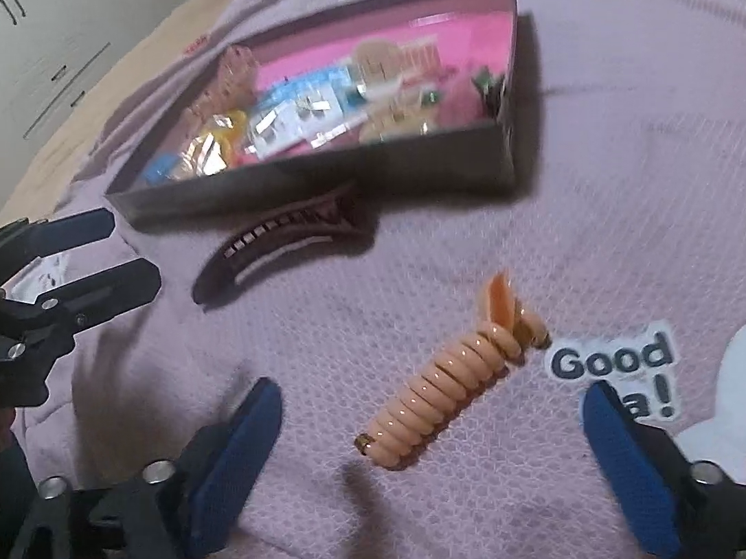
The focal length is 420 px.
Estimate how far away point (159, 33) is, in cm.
102.6
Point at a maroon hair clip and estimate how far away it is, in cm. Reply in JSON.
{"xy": [288, 240], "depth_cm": 20.5}
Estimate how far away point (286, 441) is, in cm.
15.4
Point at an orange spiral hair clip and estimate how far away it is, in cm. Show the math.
Position in the image: (450, 378)
Endpoints: (385, 468), (523, 306)
Apparent size = √((523 - 385)² + (468 - 306)²) = 213 px
Physical size ≈ 7.4 cm
Depth = focal length × physical size / apparent size = 420 × 7.4 / 213 = 14.6 cm
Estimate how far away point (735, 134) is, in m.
0.170
